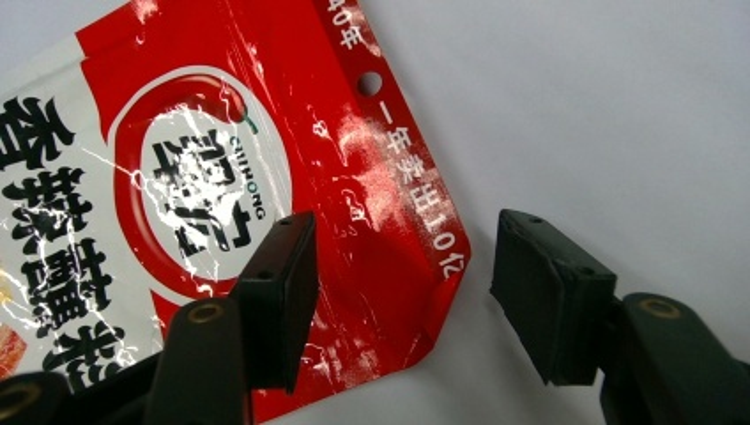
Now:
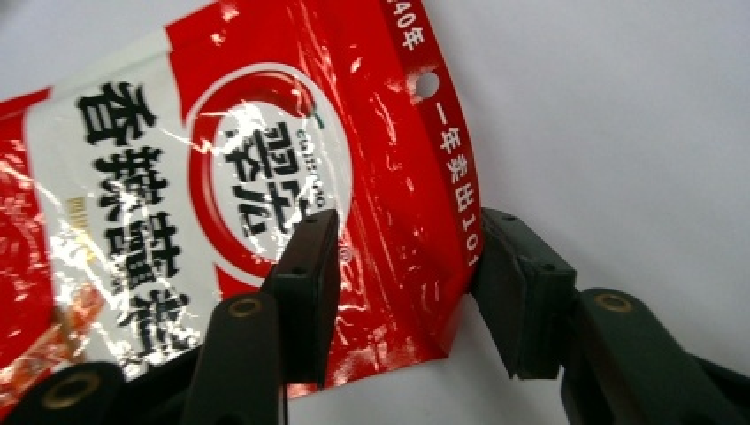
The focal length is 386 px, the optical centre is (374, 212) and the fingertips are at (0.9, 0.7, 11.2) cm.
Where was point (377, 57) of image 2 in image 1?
[312, 55]
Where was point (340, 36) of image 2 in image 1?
[269, 34]
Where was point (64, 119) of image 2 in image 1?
out of view
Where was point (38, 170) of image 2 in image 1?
out of view
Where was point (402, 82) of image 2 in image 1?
[342, 81]
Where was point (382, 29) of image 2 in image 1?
[317, 26]
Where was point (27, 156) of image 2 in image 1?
out of view
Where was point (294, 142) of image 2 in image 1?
[228, 151]
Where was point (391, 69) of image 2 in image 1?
[329, 68]
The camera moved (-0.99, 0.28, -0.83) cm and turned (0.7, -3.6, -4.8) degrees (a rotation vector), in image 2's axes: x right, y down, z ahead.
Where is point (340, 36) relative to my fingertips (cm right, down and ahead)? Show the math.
In image 1: (269, 34)
Lens distortion: small
With the camera's turn undone = (269, 34) rotated by (-0.7, 3.6, 4.8) degrees = (310, 35)
Parallax in x = 310 − 340 = -30 px
Pixels from centre = 310 − 374 = -64 px
Depth = (focal length × move right − pixels from centre × move ahead) ÷ parallax = (386 × (-0.99) − (-64) × (-0.83)) ÷ (-30) = (-382.14 − 53.12) ÷ (-30) = -435.26 ÷ (-30) = 14.5 cm
Right of the camera = (x − centre x) × depth ÷ focal length = (340 − 374) × 14.5 ÷ 386 = -1.3 cm
Down from the camera = (y − centre y) × depth ÷ focal length = (36 − 212) × 14.5 ÷ 386 = -6.6 cm
From the fingertips = (right, down, depth) − fingertips = (-1.3, -6.6, 14.5) − (0.9, 0.7, 11.2) = (-2.2, -7.3, 3.3) cm
If I closed now, would that point be between the fingertips? no
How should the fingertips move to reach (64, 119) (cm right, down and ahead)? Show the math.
In image 1: out of view, so can't triangulate
Estimated depth ≈ 15.1 cm
Right of the camera ≈ -12.3 cm
Down from the camera ≈ -3.7 cm
From the fingertips = (right, down, depth) − fingertips = (-12.3, -3.7, 15.1) − (0.9, 0.7, 11.2) = (-13.2, -4.4, 3.9) cm
If I closed now, would that point be between the fingertips? no
